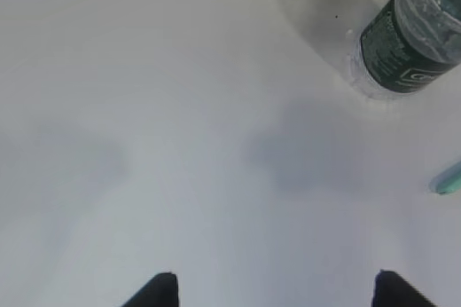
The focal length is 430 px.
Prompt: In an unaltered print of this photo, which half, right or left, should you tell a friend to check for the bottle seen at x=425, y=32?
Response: right

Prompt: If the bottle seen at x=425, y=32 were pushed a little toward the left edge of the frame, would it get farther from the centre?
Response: no

